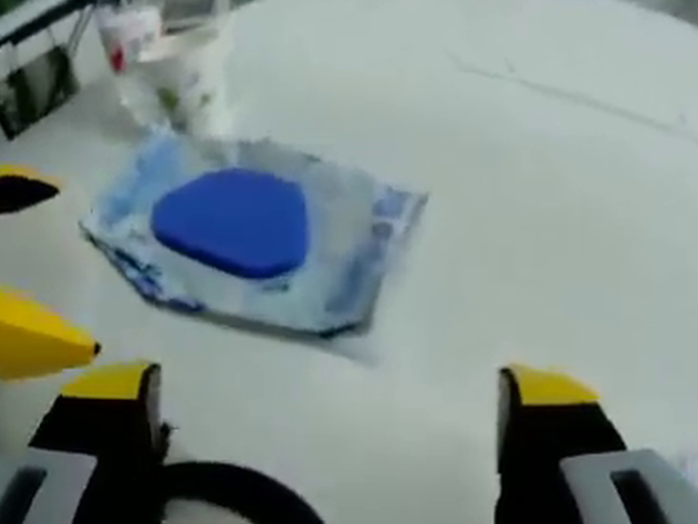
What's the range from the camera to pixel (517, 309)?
19.1 cm
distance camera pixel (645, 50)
40.1 cm
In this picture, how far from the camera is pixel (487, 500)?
13.5 cm
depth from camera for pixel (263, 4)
60.2 cm
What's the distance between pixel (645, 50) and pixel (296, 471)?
63.8 cm
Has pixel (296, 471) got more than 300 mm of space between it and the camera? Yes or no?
no
